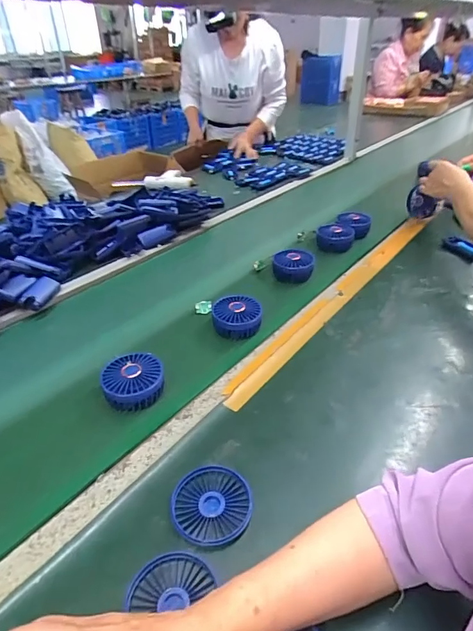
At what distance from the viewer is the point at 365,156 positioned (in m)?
1.528

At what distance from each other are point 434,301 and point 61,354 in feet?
2.202

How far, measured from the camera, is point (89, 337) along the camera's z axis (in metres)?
0.681

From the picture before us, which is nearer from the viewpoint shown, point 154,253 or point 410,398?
point 410,398

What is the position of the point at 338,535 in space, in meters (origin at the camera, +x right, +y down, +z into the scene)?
(0.089, 0.192, 0.348)

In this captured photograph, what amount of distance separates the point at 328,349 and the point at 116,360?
332 millimetres

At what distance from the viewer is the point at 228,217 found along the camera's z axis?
1.090 metres

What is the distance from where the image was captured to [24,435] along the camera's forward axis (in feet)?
1.757

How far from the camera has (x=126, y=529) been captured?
0.418 meters

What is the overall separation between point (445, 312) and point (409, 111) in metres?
1.816

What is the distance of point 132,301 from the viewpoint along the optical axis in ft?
2.540

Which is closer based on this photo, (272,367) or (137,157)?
(272,367)

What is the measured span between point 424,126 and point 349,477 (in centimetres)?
204.7

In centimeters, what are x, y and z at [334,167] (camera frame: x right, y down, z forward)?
(35.4, -53.7, 144.3)

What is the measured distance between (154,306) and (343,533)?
1.790 ft

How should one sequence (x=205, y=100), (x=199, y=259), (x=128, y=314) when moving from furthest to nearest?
(x=205, y=100) > (x=199, y=259) > (x=128, y=314)

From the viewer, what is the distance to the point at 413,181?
4.359 ft

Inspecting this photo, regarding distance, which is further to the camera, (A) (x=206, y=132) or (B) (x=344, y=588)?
(A) (x=206, y=132)

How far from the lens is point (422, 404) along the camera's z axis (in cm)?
56.4

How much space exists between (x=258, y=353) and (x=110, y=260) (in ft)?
1.474

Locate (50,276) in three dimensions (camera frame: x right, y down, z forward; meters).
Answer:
(-0.378, -0.079, 0.811)

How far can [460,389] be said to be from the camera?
57.9cm

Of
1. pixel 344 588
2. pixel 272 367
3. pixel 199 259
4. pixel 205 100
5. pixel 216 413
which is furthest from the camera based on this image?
pixel 205 100
